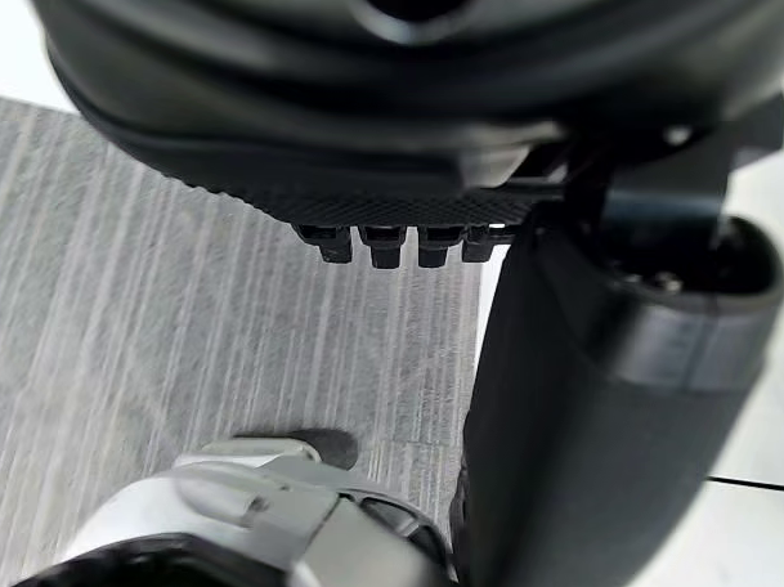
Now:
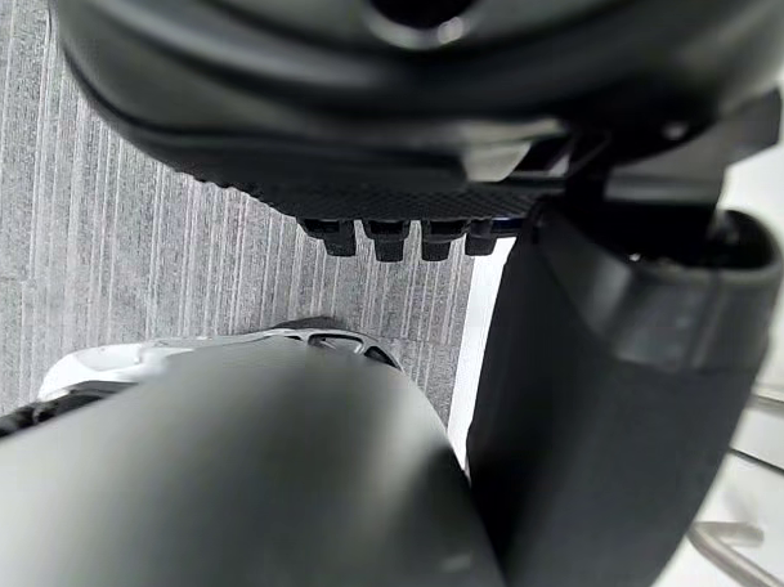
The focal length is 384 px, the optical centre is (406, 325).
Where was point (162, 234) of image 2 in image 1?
[184, 343]
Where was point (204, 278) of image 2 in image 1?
[221, 385]
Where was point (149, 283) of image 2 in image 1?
[163, 392]
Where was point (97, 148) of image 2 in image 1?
[130, 264]
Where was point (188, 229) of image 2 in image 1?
[211, 339]
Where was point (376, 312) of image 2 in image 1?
[389, 416]
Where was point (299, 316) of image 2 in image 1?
[314, 422]
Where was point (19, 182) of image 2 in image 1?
[40, 289]
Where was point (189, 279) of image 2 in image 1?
[206, 388]
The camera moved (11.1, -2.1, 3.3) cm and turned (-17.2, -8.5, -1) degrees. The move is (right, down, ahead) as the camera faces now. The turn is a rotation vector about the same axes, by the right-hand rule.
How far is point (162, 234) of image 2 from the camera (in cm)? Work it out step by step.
Match in image 1: (184, 343)
Lens distortion: small
Corrected for the turn = (184, 343) rotated by (17.2, 8.5, 1) degrees = (250, 225)
Disparity in x = 250 - 162 = 88 px
Pixels from centre = 250 - 406 = -156 px
Depth = (focal length · move right - pixels from centre · move ahead) / disparity = (384 · 11.1 - (-156) · 3.3) / 88 = (4262.4 - (-514.8)) / 88 = 4777.2 / 88 = 54.3 cm
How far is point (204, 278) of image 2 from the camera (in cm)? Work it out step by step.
Match in image 1: (221, 385)
Lens distortion: small
Corrected for the turn = (221, 385) rotated by (17.2, 8.5, 1) degrees = (287, 266)
Disparity in x = 287 - 204 = 83 px
Pixels from centre = 287 - 406 = -119 px
Depth = (focal length · move right - pixels from centre · move ahead) / disparity = (384 · 11.1 - (-119) · 3.3) / 83 = (4262.4 - (-392.7)) / 83 = 4655.1 / 83 = 56.1 cm
